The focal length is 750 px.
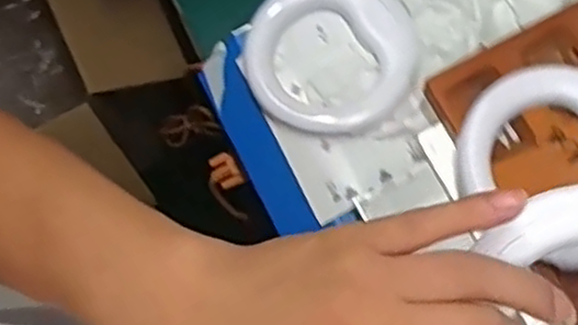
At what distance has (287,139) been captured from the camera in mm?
570

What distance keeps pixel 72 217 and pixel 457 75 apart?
0.904 ft

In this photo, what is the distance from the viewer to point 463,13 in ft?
1.862

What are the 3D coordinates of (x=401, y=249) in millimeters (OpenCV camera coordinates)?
(46, 35, 301)

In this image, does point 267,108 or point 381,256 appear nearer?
point 381,256

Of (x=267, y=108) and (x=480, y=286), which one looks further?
(x=267, y=108)

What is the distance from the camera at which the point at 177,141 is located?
102.4 cm

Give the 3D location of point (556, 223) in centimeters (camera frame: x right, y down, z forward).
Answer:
(11.3, 2.6, 31.1)

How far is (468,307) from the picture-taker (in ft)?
0.932

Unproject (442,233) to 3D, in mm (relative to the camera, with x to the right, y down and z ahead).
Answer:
(62, 28, 298)

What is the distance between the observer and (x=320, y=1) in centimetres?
58.7

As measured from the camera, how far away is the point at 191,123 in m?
0.999

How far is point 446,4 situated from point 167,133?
0.526 meters

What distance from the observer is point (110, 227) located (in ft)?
1.136

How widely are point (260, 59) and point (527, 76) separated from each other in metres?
0.209

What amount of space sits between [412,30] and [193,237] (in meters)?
0.301

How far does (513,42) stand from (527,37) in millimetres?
11

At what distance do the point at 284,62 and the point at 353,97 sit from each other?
0.063m

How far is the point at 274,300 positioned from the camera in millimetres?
304

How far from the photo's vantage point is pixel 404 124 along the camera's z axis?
0.563 m
